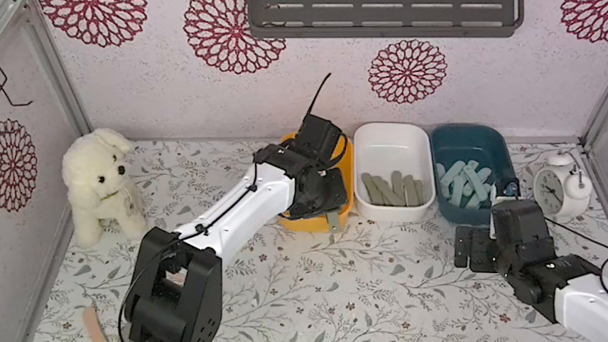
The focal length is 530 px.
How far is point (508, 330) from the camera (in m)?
0.945
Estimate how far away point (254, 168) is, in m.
0.675
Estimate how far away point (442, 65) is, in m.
1.135
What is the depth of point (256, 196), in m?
0.652
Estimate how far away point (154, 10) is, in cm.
102.3
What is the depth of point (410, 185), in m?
1.146
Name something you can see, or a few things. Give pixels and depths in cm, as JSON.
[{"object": "white plush dog toy", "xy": [102, 198], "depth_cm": 96.6}]
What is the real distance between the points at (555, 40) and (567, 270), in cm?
63.2
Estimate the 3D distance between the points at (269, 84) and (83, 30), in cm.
38.7
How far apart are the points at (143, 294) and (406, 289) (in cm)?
55.1
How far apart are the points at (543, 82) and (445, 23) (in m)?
0.339
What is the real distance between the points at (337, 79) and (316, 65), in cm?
5.9
